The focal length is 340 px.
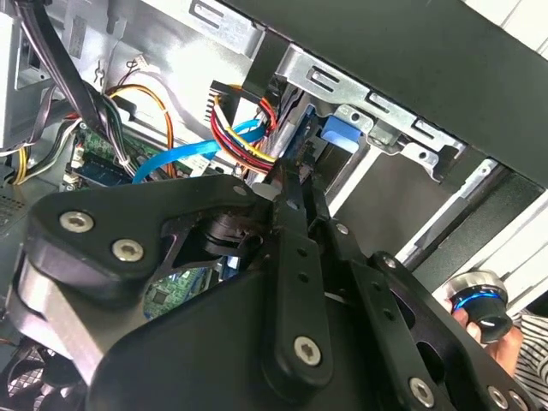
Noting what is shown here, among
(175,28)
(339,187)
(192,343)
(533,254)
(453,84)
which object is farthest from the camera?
(533,254)

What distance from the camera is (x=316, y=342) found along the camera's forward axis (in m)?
0.065

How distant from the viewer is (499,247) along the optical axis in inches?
14.64

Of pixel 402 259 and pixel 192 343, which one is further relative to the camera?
pixel 402 259

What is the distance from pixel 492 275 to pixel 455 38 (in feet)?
1.182

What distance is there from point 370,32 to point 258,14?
0.038 metres

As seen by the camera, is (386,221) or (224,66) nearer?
(386,221)

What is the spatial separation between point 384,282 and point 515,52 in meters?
0.092

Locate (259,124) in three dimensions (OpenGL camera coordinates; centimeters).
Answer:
(-0.8, 5.1, -21.8)

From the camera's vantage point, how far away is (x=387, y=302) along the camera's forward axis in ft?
0.290

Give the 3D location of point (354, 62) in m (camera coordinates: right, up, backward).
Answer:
(0.029, 0.049, -0.119)

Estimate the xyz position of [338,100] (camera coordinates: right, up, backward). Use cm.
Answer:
(2.5, 4.0, -13.0)

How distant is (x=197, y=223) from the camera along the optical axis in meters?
0.105

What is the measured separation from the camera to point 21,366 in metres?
0.327

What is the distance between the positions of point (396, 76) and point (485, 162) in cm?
5.7

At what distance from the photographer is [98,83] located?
0.785 feet

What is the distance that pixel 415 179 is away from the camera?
0.213 metres

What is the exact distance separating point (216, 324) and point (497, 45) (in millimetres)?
126

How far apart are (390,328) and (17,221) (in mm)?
333

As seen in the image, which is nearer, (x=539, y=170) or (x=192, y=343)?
(x=192, y=343)

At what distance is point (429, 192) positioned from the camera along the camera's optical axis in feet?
0.599

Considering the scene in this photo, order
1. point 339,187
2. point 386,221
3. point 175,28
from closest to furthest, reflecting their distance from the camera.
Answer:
point 339,187 → point 386,221 → point 175,28

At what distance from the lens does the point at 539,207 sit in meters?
0.342
